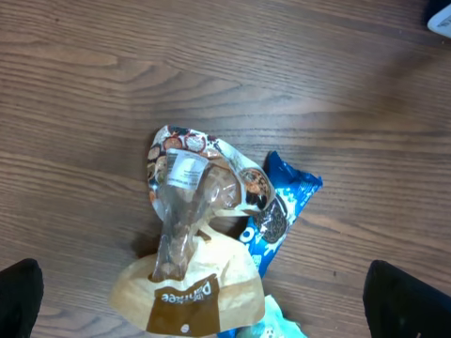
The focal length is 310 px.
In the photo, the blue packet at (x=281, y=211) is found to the right of the gripper.
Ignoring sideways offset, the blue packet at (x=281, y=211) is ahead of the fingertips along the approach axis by seven inches.
